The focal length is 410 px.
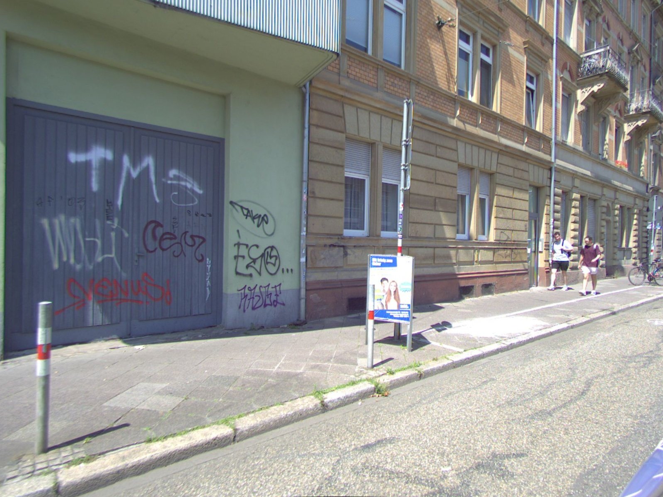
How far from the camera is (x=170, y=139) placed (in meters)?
5.93

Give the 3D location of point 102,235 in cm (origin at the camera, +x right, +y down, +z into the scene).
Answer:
(-298, -17, 544)

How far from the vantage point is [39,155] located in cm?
496

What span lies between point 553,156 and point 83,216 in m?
14.0

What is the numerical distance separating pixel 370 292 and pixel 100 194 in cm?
381

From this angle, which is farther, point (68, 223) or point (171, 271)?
point (171, 271)

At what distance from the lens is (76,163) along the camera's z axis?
205 inches

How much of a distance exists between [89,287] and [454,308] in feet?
22.9

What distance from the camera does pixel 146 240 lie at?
5769 mm

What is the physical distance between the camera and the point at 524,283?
499 inches

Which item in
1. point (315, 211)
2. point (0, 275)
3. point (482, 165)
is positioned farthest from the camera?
point (482, 165)

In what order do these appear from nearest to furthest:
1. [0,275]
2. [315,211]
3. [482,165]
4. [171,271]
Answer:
[0,275]
[171,271]
[315,211]
[482,165]

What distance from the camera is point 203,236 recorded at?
20.7ft

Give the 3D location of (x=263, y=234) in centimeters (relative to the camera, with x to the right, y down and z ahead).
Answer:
(-110, -23, 678)

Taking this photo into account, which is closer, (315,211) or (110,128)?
(110,128)

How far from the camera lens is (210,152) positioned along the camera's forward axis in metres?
6.32

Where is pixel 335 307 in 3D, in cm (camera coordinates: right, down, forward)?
(7, 105, 767)

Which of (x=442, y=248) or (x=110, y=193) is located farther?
(x=442, y=248)

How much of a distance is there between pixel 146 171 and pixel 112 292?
164 centimetres

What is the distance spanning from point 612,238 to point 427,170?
14302 mm

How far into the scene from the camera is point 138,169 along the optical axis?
571 cm

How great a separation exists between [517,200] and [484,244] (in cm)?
230

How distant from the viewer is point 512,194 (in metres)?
12.2
